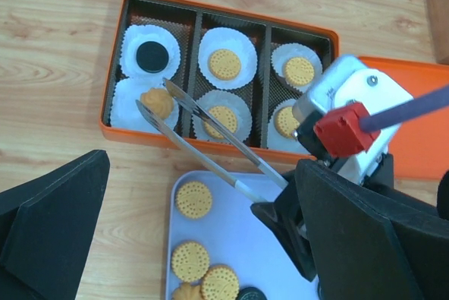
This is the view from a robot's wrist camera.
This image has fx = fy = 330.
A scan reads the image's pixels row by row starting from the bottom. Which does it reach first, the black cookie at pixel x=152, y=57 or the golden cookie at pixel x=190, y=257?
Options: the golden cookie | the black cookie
the golden cookie
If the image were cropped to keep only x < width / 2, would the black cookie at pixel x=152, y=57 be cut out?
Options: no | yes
no
